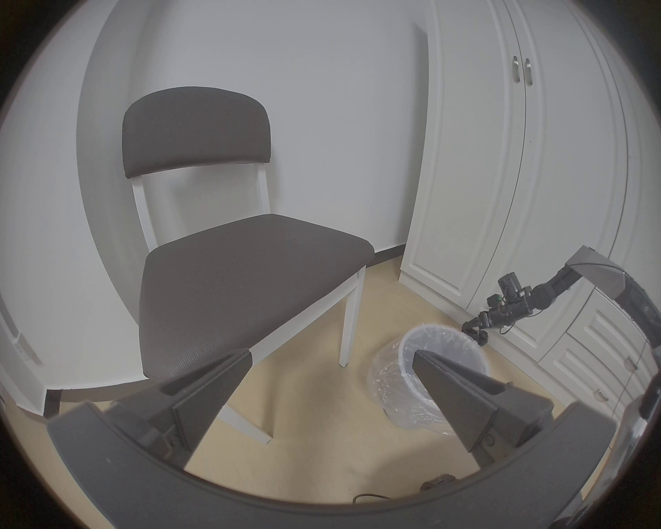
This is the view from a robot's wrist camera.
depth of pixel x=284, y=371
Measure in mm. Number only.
523
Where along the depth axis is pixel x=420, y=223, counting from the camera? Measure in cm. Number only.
77
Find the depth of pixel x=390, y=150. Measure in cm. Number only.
80
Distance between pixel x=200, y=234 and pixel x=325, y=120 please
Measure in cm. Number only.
60
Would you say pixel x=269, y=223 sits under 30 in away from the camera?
yes
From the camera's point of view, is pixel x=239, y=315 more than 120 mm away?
yes
